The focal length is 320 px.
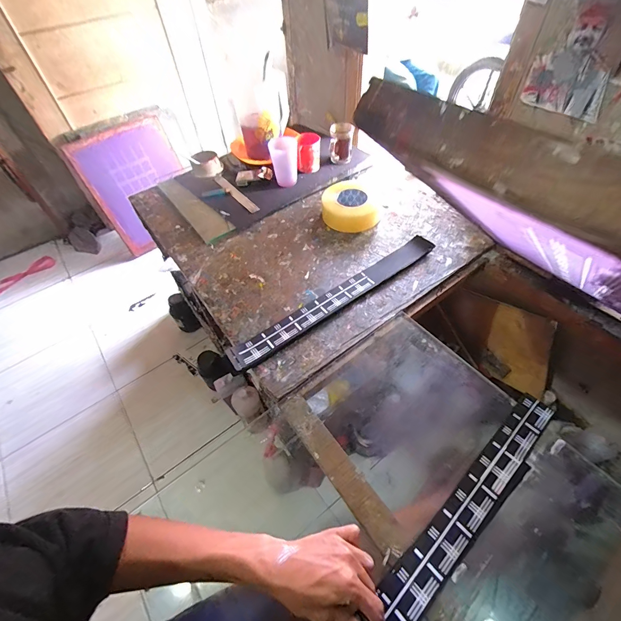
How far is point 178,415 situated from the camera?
1.36 m

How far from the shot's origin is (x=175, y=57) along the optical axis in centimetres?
150.1

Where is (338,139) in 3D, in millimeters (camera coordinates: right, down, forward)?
(79, -487, 920)

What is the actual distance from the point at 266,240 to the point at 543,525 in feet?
2.35

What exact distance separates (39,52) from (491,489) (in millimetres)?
1857

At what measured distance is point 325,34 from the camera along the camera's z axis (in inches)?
36.70

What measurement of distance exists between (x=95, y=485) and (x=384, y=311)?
1808 millimetres

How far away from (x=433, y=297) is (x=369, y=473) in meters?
0.64

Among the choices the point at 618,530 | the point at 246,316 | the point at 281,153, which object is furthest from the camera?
the point at 281,153

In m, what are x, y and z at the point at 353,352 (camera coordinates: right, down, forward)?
(0.079, 0.077, 0.596)

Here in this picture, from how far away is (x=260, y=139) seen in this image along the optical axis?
949 mm

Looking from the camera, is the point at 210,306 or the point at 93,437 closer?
the point at 210,306

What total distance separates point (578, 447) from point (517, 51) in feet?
3.05

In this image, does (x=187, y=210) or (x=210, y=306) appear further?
(x=187, y=210)

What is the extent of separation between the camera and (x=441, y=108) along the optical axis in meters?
0.21

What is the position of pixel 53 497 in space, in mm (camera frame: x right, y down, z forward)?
(-1274, 929, 1606)

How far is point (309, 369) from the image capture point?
572 millimetres

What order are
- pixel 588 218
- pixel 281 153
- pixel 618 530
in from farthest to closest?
pixel 281 153
pixel 618 530
pixel 588 218

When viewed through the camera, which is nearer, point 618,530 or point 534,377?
point 618,530

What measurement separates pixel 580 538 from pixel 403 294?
1.441 feet

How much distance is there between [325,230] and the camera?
801 mm

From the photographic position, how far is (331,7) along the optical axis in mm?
843

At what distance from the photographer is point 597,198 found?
0.16 metres
